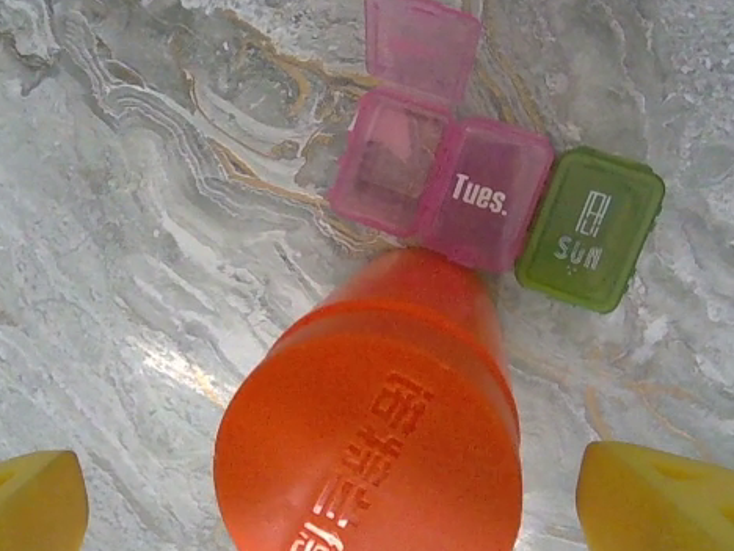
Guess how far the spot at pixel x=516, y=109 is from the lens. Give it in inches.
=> Approx. 7.4 in
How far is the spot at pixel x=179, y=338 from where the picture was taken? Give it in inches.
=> Approx. 8.7 in
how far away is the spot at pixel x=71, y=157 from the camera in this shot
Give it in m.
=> Approx. 0.216 m
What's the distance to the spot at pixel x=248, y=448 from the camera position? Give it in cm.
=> Approx. 11.3 cm
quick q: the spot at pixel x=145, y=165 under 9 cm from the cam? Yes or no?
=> No
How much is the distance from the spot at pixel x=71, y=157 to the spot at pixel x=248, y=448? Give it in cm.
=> Approx. 15.4 cm
